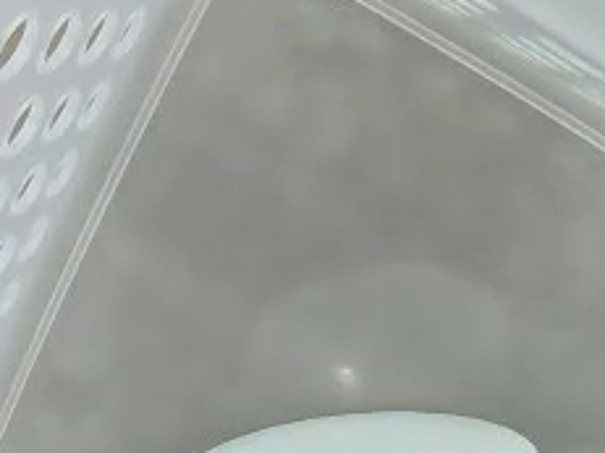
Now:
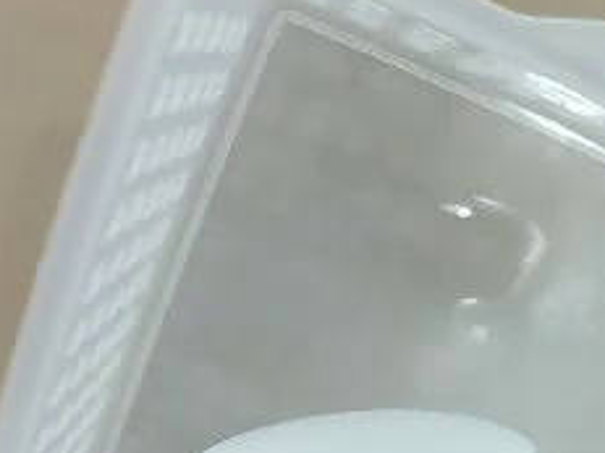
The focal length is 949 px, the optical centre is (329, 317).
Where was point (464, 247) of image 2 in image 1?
[472, 306]
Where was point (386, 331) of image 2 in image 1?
[347, 406]
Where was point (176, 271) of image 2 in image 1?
[64, 288]
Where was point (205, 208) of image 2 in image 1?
[108, 207]
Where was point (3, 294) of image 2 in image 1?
out of view
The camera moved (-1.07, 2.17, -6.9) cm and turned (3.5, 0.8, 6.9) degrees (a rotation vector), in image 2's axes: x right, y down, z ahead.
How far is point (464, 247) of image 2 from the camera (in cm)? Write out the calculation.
Match in image 1: (472, 306)
Lens distortion: small
Corrected for the turn = (472, 306) rotated by (-3.5, -0.8, -6.9) degrees = (460, 348)
Disparity in y = 348 - 247 = 101 px
Pixels from centre = 348 - 317 = 31 px
Depth = (focal length × move down - pixels from centre × move ahead) / disparity = (949 × 2.17 - 31 × (-6.9)) / 101 = (2059.33 - (-213.9)) / 101 = 2273.23 / 101 = 22.5 cm
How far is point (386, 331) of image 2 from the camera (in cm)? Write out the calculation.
Match in image 1: (347, 406)
Lens distortion: small
Corrected for the turn = (347, 406) rotated by (-3.5, -0.8, -6.9) degrees = (348, 463)
Disparity in y = 463 - 331 = 132 px
Pixels from centre = 463 - 317 = 146 px
Depth = (focal length × move down - pixels from centre × move ahead) / disparity = (949 × 2.17 - 146 × (-6.9)) / 132 = (2059.33 - (-1007.4)) / 132 = 3066.73 / 132 = 23.2 cm
